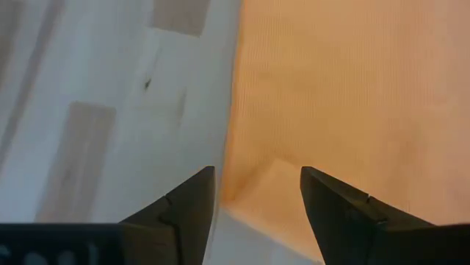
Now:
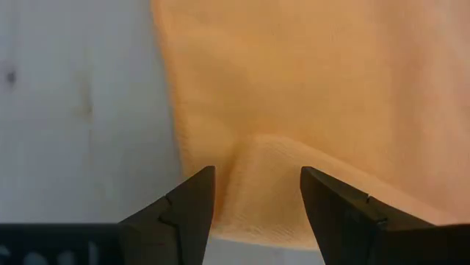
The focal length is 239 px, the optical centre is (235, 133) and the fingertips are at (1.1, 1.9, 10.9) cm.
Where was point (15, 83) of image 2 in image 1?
[147, 88]
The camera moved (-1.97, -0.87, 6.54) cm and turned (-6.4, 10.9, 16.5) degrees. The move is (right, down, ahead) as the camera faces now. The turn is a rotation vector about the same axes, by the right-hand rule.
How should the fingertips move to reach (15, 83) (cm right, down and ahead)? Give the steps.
Same point in image 1: (147, 88)
Lens distortion: small
Without the rotation = (147, 88) rotated by (6.4, -10.9, -16.5) degrees = (74, 92)
Shift in x = 74 - 15 = 59 px
Pixels from centre = 74 - 235 = -161 px
Depth = (focal length · move right - pixels from centre · move ahead) / shift = (239 · (-1.97) - (-161) · 6.54) / 59 = (-470.83 - (-1052.94)) / 59 = 582.11 / 59 = 9.9 cm
Right of the camera ≈ -9.3 cm
Down from the camera ≈ -2.1 cm
From the fingertips = (right, down, depth) - fingertips = (-9.3, -2.1, 9.9) - (1.1, 1.9, 10.9) = (-10.4, -4.0, -1.0) cm
Would closing now pinch that exact spot? no
